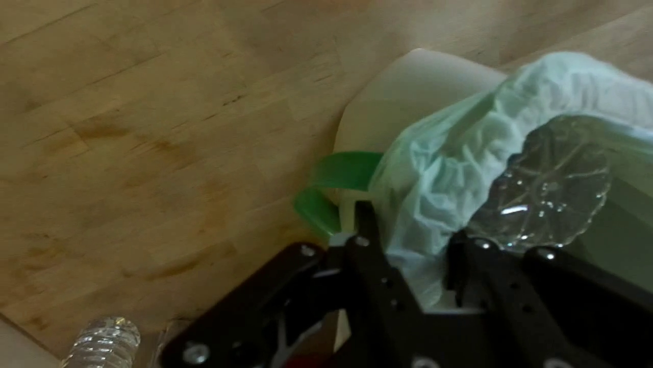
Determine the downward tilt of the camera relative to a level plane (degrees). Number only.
58

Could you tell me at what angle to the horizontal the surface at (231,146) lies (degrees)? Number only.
0

